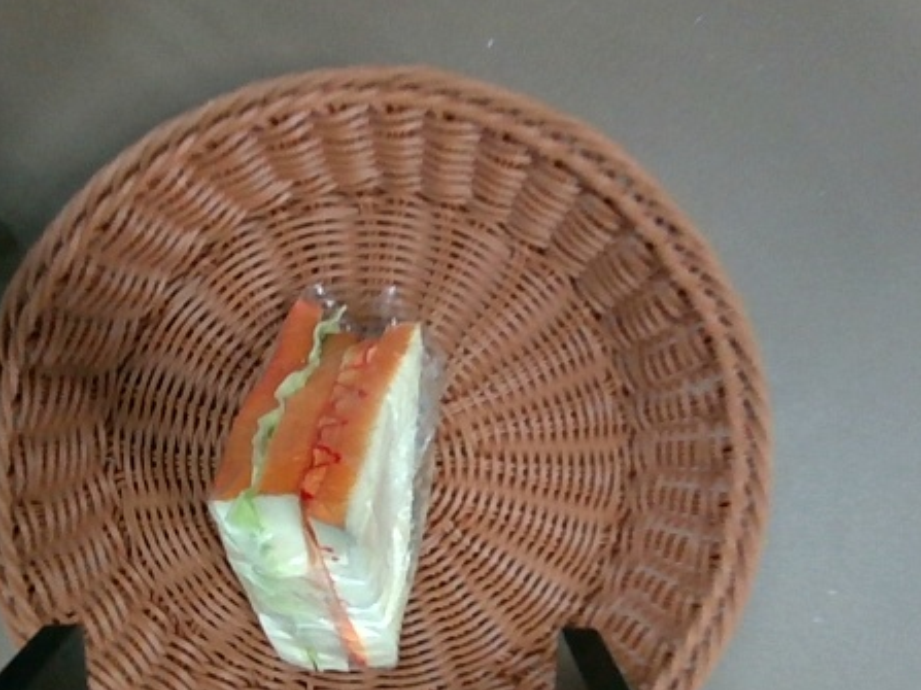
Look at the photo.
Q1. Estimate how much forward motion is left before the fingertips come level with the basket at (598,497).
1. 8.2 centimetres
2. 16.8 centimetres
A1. 2

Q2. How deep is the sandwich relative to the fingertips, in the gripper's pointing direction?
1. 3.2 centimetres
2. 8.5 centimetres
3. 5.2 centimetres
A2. 3

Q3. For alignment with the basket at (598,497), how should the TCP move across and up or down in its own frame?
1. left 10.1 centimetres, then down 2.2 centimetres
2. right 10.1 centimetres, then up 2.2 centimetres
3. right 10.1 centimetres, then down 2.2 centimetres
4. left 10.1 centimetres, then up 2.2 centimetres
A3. 3

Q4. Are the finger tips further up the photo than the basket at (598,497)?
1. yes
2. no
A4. 2

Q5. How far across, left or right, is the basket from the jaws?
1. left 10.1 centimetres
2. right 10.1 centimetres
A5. 2

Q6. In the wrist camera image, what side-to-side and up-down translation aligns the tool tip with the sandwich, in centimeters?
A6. Left 0.8 centimetres, then up 1.4 centimetres

